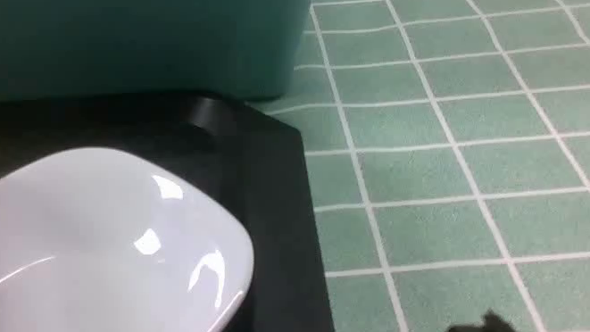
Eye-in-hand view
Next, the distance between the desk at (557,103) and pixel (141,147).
211 mm
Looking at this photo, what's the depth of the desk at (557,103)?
420 mm
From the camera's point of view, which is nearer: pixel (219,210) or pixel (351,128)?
Pixel (219,210)
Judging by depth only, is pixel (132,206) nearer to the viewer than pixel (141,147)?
Yes
